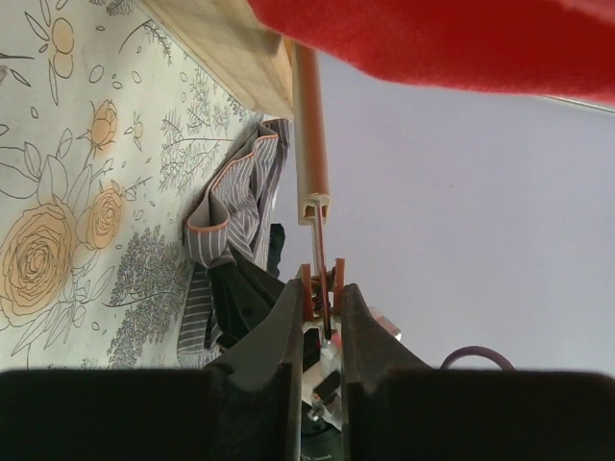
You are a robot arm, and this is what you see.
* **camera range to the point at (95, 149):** 16.3 centimetres
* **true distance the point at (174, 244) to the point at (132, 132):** 10.5 centimetres
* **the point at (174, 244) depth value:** 27.9 centimetres
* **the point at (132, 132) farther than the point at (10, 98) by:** 7.2 centimetres
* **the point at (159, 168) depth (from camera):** 22.8 centimetres
